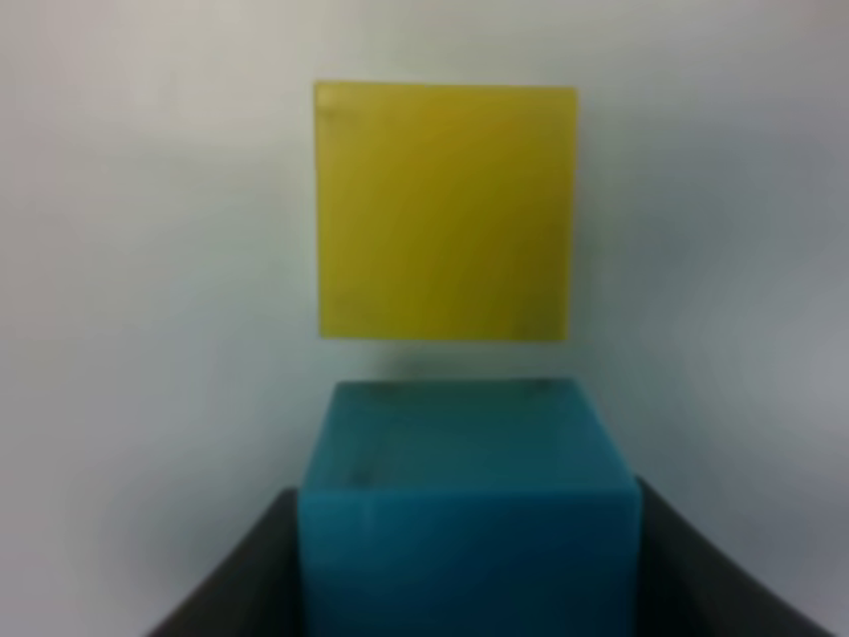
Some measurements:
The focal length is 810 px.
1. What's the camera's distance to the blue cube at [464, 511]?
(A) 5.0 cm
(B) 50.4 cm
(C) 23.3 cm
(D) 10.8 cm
(D) 10.8 cm
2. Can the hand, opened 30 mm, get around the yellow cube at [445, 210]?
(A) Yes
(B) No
(B) No
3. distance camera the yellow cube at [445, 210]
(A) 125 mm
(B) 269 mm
(A) 125 mm
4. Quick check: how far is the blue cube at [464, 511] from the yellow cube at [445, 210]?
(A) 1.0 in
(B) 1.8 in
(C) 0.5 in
(B) 1.8 in
